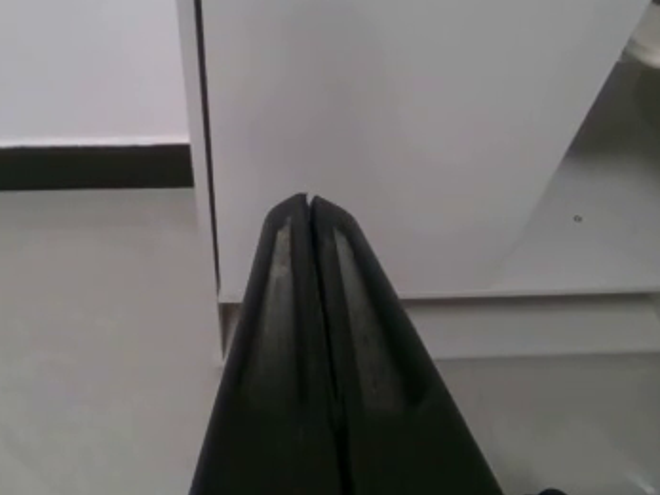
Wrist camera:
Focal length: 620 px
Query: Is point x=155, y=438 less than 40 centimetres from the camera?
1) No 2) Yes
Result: 1
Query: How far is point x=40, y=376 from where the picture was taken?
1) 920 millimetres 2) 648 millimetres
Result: 2
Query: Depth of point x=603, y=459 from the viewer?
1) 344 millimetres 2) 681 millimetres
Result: 2
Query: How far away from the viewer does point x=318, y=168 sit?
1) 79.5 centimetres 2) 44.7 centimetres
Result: 2
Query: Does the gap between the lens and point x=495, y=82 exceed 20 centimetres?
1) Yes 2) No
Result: 1
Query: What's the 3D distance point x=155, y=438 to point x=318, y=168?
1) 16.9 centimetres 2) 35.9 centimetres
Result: 2
